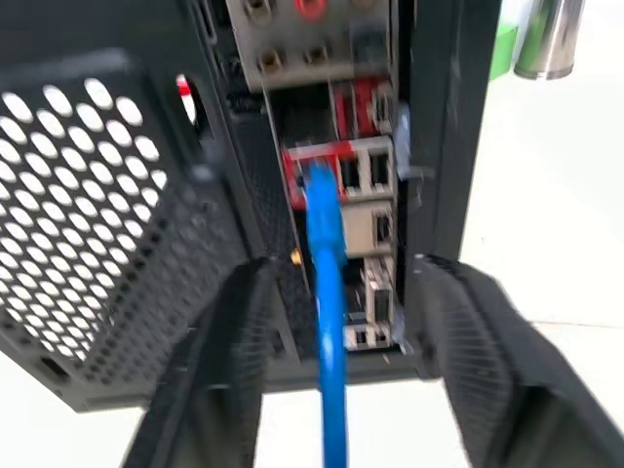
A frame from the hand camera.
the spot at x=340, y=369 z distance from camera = 7.9 centimetres
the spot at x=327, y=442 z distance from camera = 7.5 centimetres
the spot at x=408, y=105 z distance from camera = 10.7 centimetres
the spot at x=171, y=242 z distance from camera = 13.3 centimetres
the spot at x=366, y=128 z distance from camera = 11.2 centimetres
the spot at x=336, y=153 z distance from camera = 11.6 centimetres
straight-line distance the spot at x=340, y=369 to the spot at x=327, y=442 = 1.4 centimetres
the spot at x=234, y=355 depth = 6.3 centimetres
